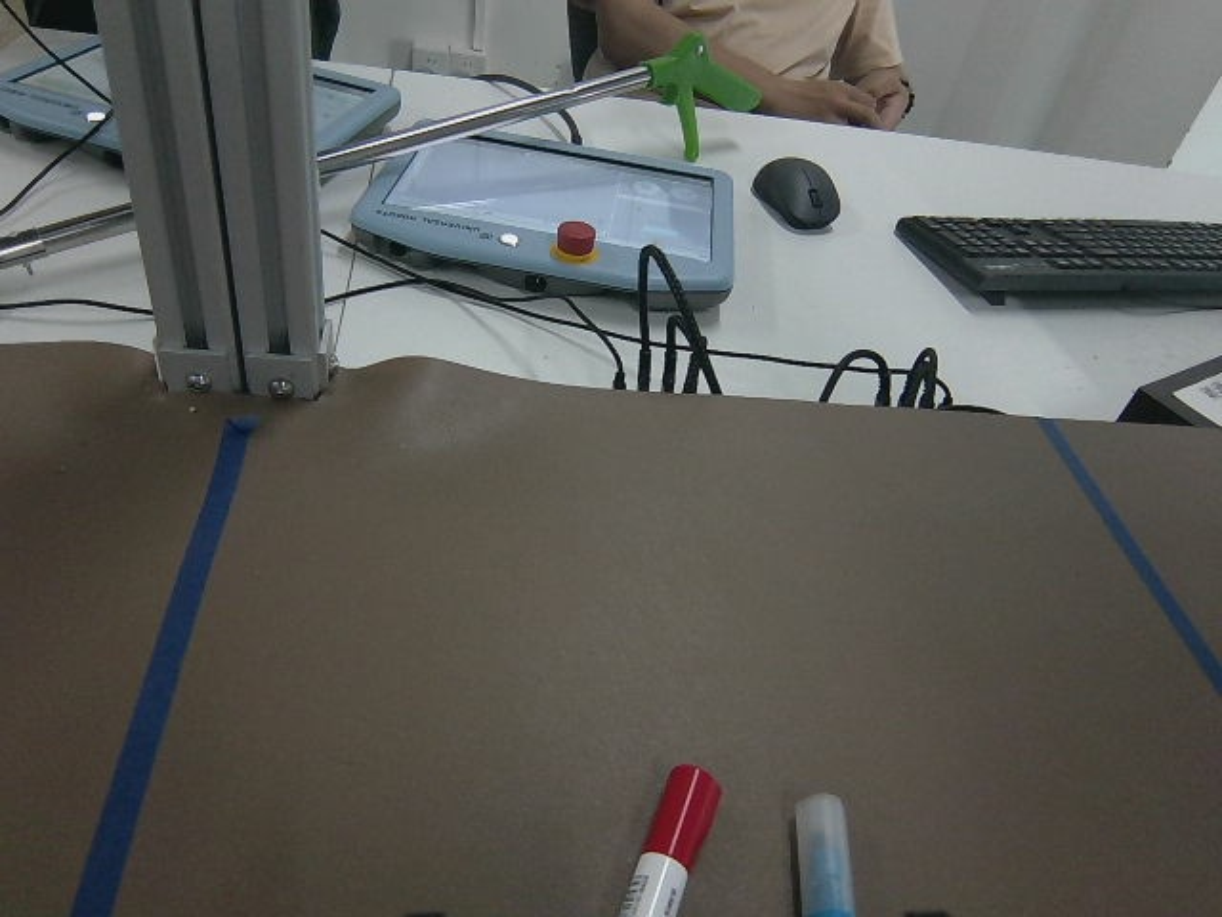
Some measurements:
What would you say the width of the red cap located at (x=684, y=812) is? About 1.7 cm.
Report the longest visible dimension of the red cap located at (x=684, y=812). About 2.8 cm.
